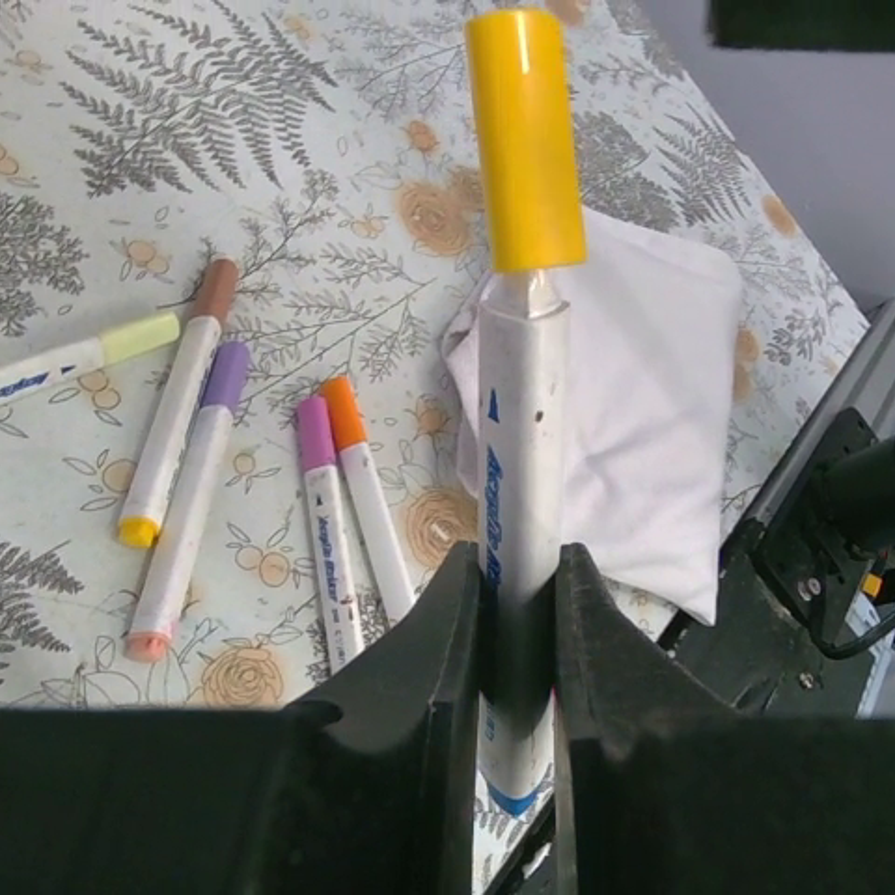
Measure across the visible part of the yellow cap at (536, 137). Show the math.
Actual size ≈ 1.2 cm
Endpoints: (478, 144), (573, 134)
Size in the image = √((573 - 478)² + (144 - 134)²) = 96 px
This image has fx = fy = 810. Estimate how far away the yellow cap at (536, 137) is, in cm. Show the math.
Distance from the camera = focal length · actual size / size in the image = 810 · 1.2 / 96 = 10.1 cm
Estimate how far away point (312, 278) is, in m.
0.355
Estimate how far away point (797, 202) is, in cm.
74.7
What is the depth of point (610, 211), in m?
0.521
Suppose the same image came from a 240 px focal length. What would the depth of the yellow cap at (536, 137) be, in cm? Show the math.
Distance from the camera = focal length · actual size / size in the image = 240 · 1.2 / 96 = 3.0 cm
